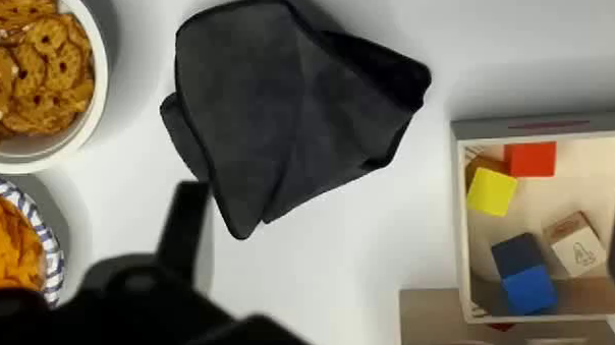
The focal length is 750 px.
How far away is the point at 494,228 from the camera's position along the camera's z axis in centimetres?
57.0

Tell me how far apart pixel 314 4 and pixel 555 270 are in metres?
0.26

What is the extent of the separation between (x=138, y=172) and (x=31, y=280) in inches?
5.32

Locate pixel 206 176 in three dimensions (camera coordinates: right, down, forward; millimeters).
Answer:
(-80, 3, 581)

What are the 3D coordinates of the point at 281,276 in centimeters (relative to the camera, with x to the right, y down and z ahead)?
(-2.2, 8.4, 61.1)

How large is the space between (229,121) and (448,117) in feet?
0.53

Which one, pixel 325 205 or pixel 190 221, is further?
pixel 325 205

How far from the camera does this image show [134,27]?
0.57 meters

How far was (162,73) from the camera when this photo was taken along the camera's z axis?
57.4 cm

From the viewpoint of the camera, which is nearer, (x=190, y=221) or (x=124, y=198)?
(x=190, y=221)

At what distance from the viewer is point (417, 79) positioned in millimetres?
535

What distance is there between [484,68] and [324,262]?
0.641 feet

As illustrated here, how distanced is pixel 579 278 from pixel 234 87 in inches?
11.16

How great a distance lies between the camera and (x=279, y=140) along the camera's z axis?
533 mm

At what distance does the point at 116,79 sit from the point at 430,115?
0.802 ft

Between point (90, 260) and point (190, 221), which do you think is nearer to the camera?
point (190, 221)

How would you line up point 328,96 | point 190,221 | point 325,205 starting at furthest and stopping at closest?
point 325,205 → point 328,96 → point 190,221

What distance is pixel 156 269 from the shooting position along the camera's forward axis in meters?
0.12

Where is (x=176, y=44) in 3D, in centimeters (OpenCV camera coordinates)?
(-9.9, -9.7, 55.2)

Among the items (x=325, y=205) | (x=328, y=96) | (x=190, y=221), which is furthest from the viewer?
(x=325, y=205)

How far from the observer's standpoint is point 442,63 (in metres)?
0.55

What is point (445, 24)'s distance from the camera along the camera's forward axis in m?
0.54

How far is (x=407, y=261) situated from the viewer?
1.953 ft
